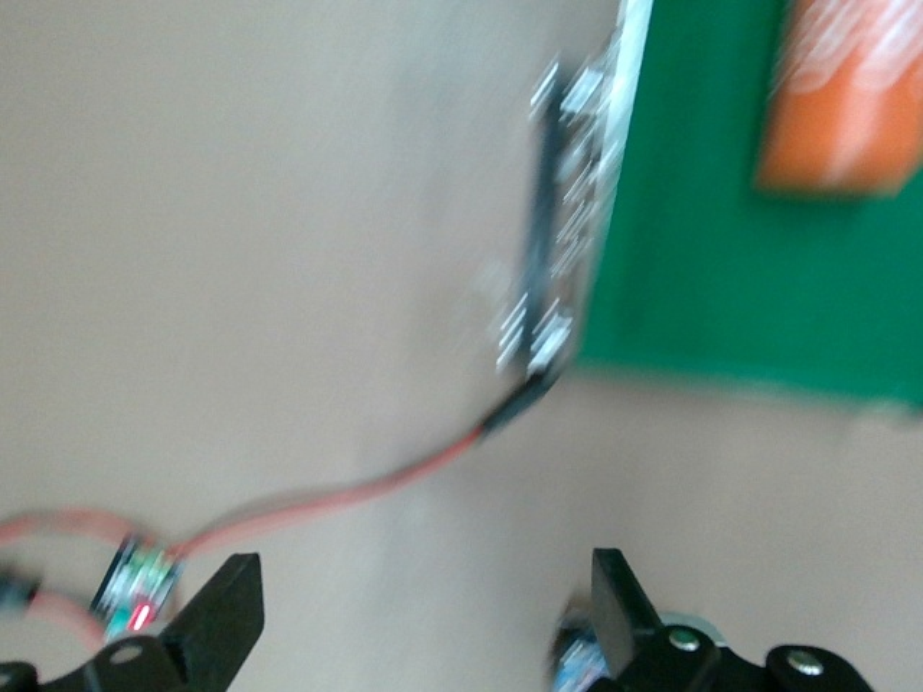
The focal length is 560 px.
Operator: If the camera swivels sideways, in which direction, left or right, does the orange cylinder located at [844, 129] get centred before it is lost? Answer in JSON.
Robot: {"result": "right"}
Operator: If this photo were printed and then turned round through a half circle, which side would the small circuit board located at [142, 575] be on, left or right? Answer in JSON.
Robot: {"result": "right"}
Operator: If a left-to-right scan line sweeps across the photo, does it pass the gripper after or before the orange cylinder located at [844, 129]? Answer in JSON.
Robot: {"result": "before"}
